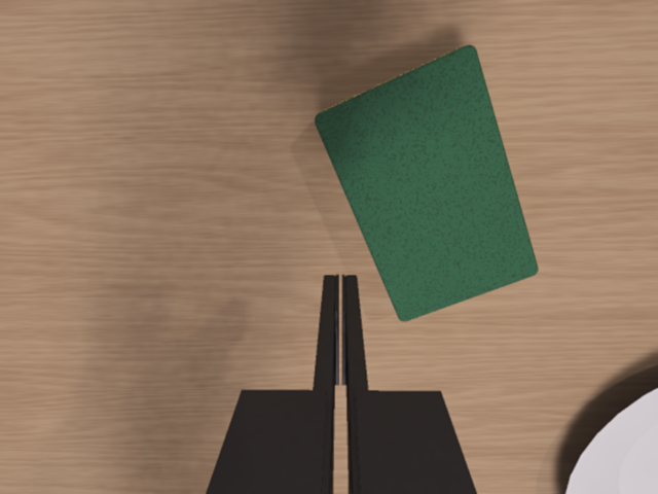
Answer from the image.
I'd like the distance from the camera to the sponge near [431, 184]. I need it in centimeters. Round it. 18 cm
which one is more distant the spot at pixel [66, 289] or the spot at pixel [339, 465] The spot at pixel [339, 465]
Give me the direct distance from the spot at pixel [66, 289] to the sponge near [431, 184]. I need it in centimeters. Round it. 21 cm
